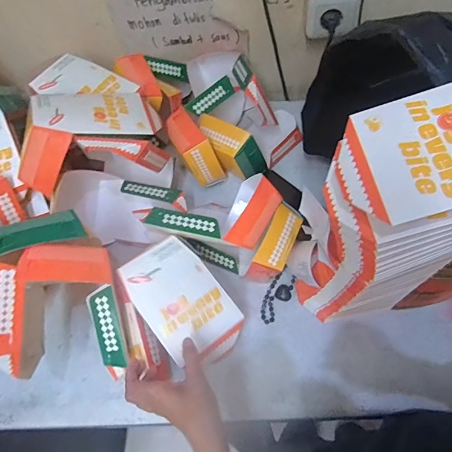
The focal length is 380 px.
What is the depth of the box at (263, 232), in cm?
56.9
